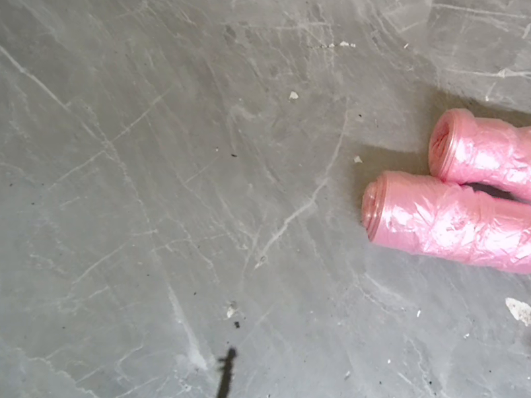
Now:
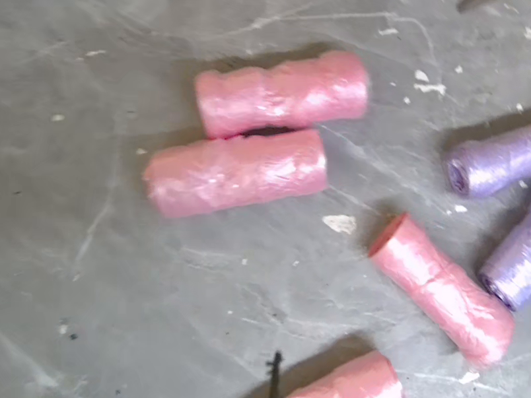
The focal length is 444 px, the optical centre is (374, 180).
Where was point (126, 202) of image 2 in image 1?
[328, 206]
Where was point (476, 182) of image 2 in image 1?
out of view
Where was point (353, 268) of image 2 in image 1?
[520, 364]
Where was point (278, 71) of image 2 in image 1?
[528, 136]
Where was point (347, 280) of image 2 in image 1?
[509, 375]
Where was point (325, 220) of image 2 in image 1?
[508, 302]
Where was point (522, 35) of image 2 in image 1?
out of view
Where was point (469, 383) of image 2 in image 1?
out of view
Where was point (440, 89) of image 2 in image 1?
out of view
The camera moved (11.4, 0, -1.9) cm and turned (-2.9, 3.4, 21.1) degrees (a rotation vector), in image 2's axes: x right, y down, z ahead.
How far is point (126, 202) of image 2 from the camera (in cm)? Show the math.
Match in image 1: (328, 206)
Lens distortion: small
Without the rotation = (328, 206) rotated by (2.9, -3.4, -21.1) degrees = (310, 204)
Shift in x = 310 - 126 = 184 px
Pixels from centre = 310 - 374 = -64 px
Depth = (focal length × move right - pixels from centre × move ahead) / shift = (444 × 11.4 - (-64) × (-1.9)) / 184 = (5061.6 - 121.6) / 184 = 4940 / 184 = 26.8 cm
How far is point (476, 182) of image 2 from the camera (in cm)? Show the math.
Match in image 1: out of view, so can't triangulate
Depth by eye ≈ 28.6 cm
